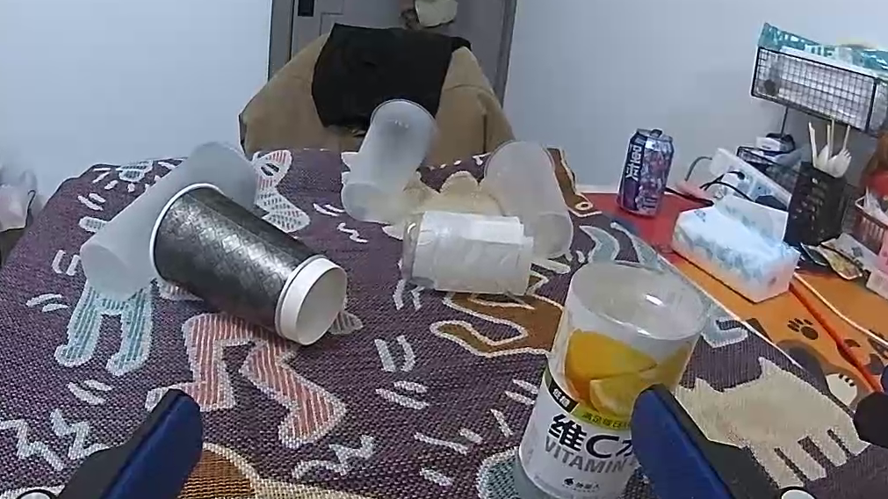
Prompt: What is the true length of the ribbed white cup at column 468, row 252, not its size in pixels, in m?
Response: 0.105 m.

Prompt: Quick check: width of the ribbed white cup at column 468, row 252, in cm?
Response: 6.5 cm.

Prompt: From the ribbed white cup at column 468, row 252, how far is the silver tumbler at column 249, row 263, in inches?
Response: 6.8 in.

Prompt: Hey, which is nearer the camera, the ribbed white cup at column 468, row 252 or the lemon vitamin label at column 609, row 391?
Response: The lemon vitamin label.

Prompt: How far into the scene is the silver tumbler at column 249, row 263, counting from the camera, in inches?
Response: 13.9 in.

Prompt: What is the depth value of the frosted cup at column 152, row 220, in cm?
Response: 39.7 cm.

